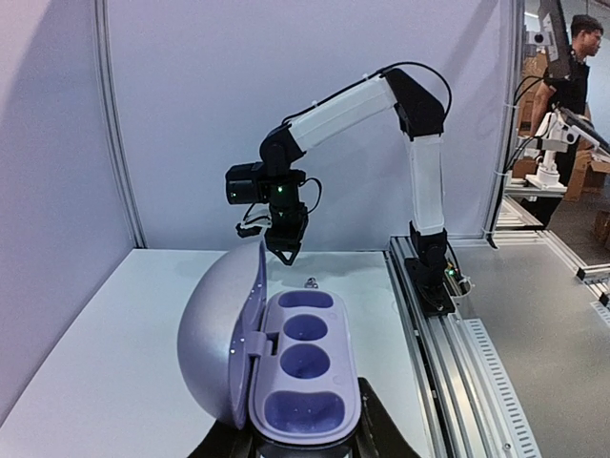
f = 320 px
If I'm looking through this camera, how far away is pixel (53,315)?
0.519m

What depth does the camera see pixel (388,100) at?
0.475m

Identify whichever of pixel (53,276) and pixel (152,423) lies farther from the camera.
pixel (53,276)

Estimate the distance between the camera and pixel (316,140).
0.514m

